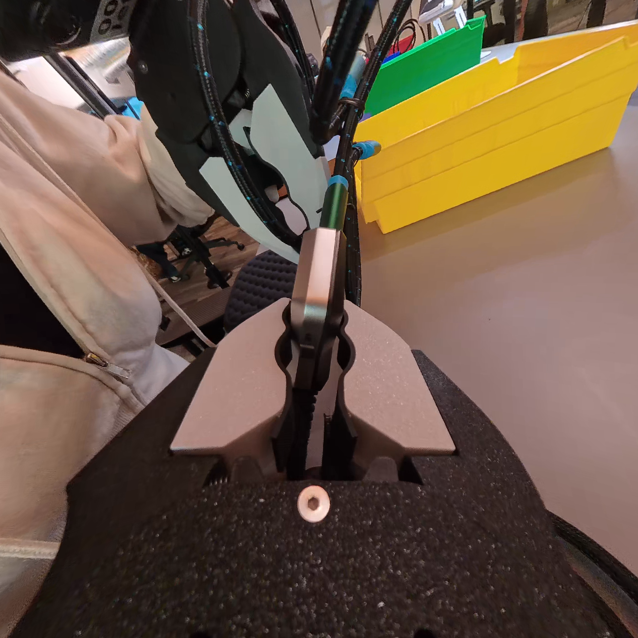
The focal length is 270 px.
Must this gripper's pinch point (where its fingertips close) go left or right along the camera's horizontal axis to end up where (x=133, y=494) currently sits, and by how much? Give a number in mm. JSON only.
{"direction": "left", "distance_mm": 36}

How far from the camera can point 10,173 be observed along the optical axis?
18.9cm

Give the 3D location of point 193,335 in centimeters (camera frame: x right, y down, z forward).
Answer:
(-21.7, 2.8, 46.3)

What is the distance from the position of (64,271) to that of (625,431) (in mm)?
339

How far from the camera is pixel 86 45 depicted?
0.12m

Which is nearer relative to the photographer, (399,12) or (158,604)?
(158,604)

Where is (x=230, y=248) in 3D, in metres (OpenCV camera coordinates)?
(-0.962, -0.768, 2.897)

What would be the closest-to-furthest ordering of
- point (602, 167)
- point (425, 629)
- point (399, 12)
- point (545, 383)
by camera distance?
1. point (425, 629)
2. point (399, 12)
3. point (545, 383)
4. point (602, 167)

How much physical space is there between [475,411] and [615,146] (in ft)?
1.42

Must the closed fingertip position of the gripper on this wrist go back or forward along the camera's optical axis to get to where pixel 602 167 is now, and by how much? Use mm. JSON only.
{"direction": "forward", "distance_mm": 140}

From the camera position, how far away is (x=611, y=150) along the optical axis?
299 millimetres

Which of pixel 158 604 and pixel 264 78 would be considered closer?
pixel 158 604

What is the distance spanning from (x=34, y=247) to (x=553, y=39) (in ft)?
1.92

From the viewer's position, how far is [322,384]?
10.6cm

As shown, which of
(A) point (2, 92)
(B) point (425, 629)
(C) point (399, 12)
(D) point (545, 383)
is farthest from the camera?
(A) point (2, 92)

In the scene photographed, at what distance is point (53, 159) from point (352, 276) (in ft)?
1.02

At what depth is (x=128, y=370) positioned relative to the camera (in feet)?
0.66

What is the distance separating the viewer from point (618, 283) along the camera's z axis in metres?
0.19

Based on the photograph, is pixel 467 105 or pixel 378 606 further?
pixel 467 105

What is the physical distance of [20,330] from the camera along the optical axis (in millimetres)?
168

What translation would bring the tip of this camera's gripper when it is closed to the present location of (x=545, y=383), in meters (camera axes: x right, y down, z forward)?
(0.138, 0.047, 0.017)

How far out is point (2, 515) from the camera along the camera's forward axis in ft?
0.43

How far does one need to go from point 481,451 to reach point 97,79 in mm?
7019

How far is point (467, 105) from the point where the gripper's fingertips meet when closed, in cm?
49.1

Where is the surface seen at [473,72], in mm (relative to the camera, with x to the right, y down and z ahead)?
(230, -369, 400)

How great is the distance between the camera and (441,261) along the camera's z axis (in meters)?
0.28

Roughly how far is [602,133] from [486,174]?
121 mm
